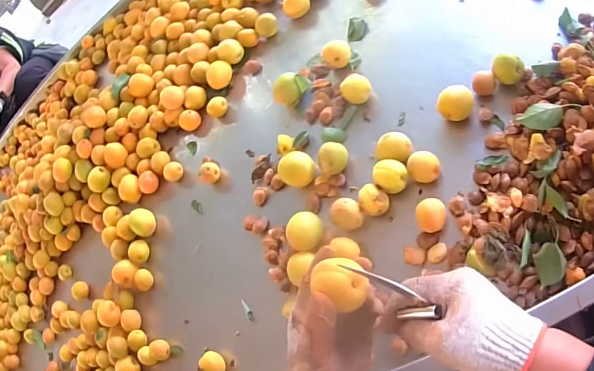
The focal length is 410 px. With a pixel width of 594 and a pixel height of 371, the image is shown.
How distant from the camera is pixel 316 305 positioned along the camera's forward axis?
302mm

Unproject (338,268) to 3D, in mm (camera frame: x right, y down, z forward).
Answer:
(31, 63, 302)

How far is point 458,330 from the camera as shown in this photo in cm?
25.8

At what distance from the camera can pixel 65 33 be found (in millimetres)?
2232

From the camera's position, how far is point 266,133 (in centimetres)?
63.4

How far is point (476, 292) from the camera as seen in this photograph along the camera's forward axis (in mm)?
273

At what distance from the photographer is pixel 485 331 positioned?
249 millimetres

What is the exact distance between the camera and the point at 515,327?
0.818 ft

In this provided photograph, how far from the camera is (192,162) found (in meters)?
0.686

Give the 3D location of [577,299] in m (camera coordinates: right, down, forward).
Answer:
(0.268, 0.107, 0.313)

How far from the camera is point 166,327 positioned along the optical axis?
0.607m
